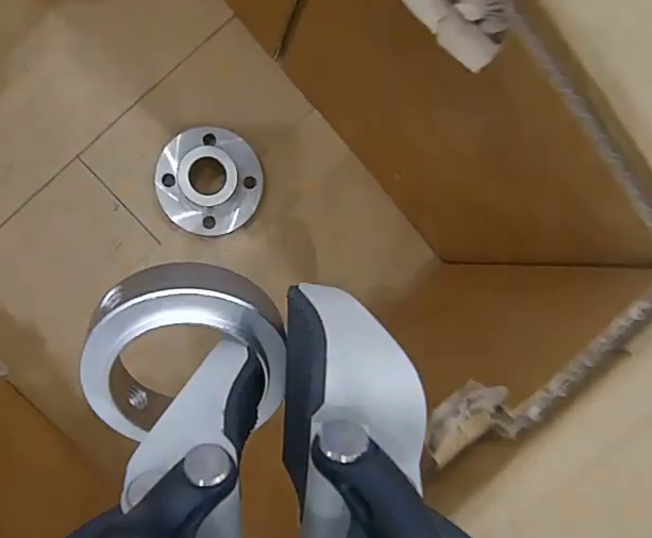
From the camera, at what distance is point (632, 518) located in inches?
5.73

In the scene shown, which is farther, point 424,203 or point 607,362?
point 424,203

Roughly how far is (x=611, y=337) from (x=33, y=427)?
0.260 m

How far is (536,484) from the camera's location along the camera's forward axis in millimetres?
146

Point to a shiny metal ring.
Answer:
(187, 286)

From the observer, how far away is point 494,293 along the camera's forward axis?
22.3 cm

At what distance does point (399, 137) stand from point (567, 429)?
0.441 feet

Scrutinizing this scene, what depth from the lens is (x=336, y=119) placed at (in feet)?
0.887

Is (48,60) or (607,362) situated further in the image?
(48,60)

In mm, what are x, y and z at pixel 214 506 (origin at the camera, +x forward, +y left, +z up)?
(78, 18, -38)

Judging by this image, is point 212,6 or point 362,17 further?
point 212,6

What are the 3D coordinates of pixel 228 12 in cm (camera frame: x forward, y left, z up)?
(27.0, 5.2, 13.2)

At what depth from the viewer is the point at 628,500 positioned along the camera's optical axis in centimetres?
14.6

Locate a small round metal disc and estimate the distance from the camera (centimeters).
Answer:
(236,155), 27.1 centimeters

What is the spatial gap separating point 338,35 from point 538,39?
0.292 ft

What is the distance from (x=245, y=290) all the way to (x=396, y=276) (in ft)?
0.614

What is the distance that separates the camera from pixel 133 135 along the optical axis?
26.5cm

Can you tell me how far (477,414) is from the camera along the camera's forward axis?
0.158 m

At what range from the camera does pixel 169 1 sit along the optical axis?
263mm
